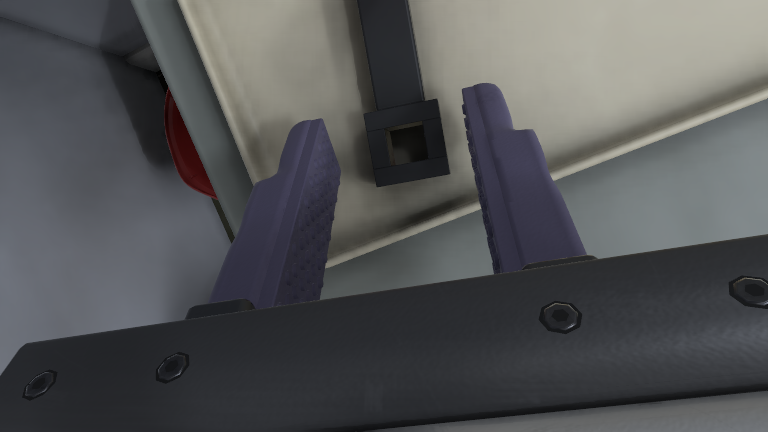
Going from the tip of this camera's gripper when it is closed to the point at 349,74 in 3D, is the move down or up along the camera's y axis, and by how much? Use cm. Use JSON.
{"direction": "up", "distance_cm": 2.3}

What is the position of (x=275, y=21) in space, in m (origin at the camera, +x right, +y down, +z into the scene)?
(-0.038, -0.068, 0.174)

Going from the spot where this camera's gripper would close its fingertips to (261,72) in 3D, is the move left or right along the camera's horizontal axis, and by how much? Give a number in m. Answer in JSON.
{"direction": "left", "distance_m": 0.047}

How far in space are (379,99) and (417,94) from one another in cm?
1.2

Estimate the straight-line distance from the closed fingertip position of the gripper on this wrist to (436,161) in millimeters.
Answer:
17

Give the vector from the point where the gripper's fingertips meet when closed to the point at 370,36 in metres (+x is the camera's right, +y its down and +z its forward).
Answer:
(-0.008, -0.032, 0.009)

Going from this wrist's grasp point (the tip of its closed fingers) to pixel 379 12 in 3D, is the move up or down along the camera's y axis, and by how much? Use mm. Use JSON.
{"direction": "up", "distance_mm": 39}

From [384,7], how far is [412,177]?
5.4 cm

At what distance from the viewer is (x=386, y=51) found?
0.159 metres

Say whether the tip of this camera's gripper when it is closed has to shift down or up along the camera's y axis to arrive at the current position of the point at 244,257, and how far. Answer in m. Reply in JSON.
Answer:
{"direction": "down", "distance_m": 0.034}

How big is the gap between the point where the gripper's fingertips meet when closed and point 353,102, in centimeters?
3.0

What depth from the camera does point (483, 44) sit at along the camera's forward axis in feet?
0.537

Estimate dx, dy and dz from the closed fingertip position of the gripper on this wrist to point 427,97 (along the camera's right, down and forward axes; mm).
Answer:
(11, -15, 18)

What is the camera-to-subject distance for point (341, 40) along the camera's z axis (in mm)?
171

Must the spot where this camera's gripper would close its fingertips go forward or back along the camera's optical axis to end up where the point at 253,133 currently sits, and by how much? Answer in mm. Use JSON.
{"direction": "forward", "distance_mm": 27}

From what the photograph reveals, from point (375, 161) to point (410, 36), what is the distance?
0.041 m

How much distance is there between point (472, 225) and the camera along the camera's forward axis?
17.4cm

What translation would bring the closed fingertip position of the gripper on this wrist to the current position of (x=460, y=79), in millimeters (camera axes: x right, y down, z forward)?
(21, -20, 15)

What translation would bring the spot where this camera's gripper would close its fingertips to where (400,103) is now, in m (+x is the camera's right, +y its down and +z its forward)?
(0.001, -0.011, 0.009)

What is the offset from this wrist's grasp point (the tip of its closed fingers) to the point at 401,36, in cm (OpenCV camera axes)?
(0.1, -3.1, 0.7)
